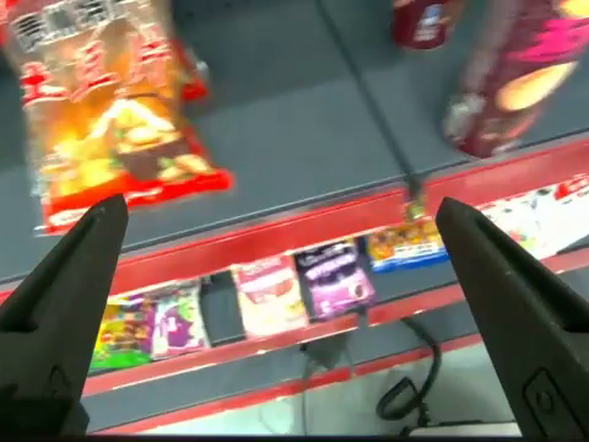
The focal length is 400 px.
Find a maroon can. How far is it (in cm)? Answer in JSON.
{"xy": [540, 31], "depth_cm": 24.2}
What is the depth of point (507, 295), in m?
0.090
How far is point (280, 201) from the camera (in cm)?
36.2
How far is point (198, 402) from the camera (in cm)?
105.0
